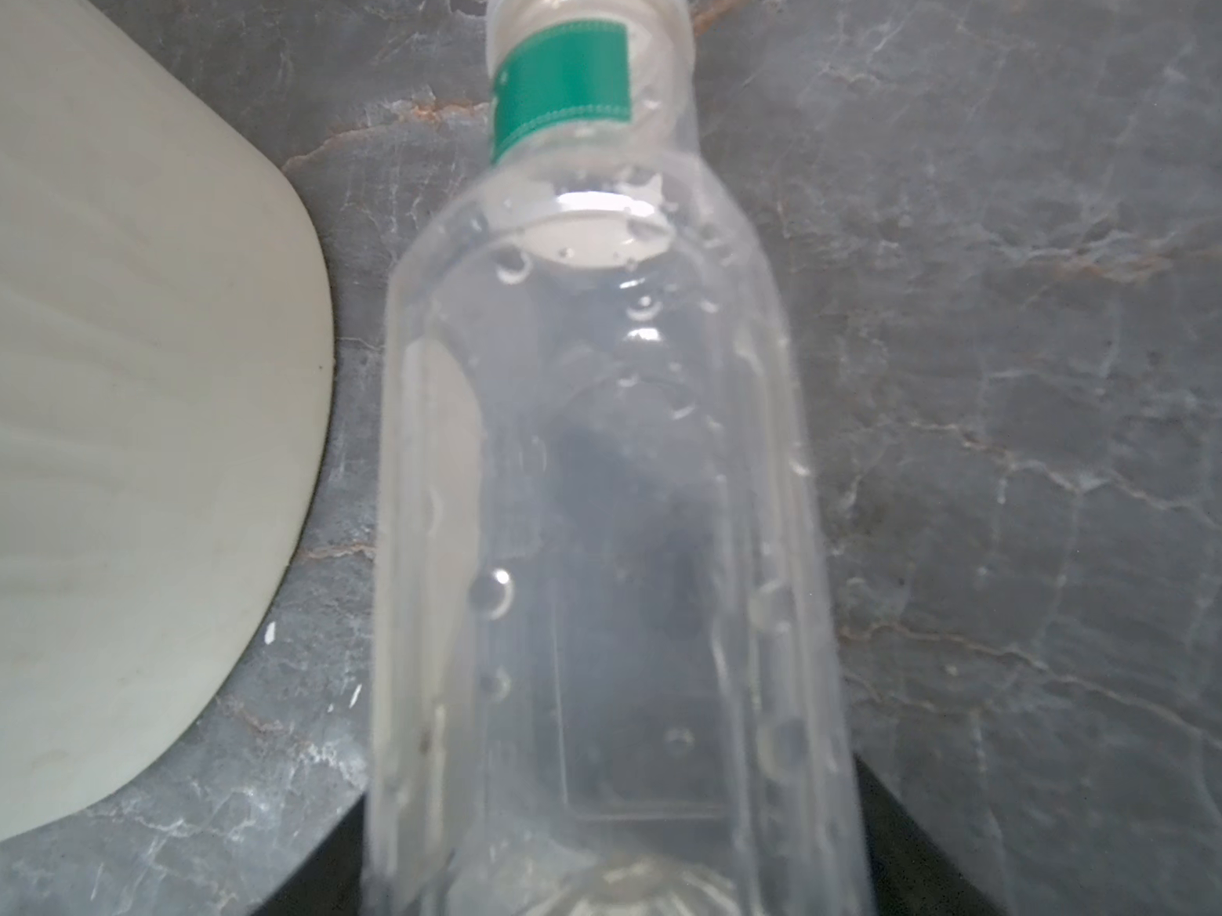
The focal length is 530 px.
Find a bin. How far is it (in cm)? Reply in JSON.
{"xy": [74, 384], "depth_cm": 9.6}
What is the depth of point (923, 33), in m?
0.120
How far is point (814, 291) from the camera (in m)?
0.116
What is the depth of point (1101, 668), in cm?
8.8
